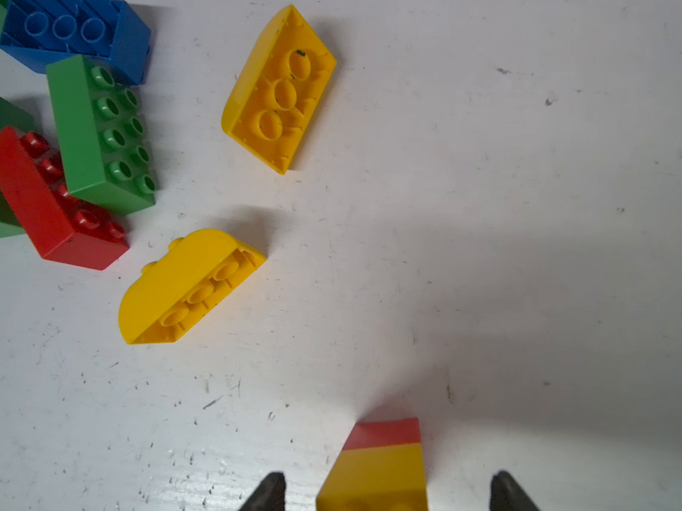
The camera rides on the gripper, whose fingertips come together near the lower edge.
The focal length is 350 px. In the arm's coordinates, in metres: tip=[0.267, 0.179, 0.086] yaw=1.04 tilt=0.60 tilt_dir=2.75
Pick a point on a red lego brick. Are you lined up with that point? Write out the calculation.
Red lego brick: at (75, 234)
Going straight down, the gripper lands at: (390, 490)
Gap right in the image ≈ -0.149 m
Gap up in the image ≈ 0.082 m
Image right, in the arm's axes = (cos(yaw), sin(yaw)) = (cos(1.04), sin(1.04)) = (0.506, 0.862)
Image up, in the arm's axes = (-sin(yaw), cos(yaw)) = (-0.862, 0.506)
Move = gap right × image right + gap up × image up = -0.149 × (0.506, 0.862) + 0.082 × (-0.862, 0.506) = (-0.146, -0.087) m
New position = tip + move = (0.267, 0.179) + (-0.146, -0.087) = (0.121, 0.092) m
Length of the move = √((-0.146)² + (-0.087)²) = 0.170 m
Lined up (within 0.02 m)? 0.170 ≥ 0.02, so no
